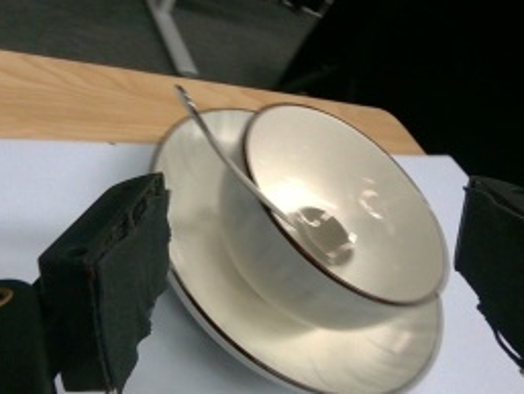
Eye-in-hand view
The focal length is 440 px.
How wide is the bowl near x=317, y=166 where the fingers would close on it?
100 mm
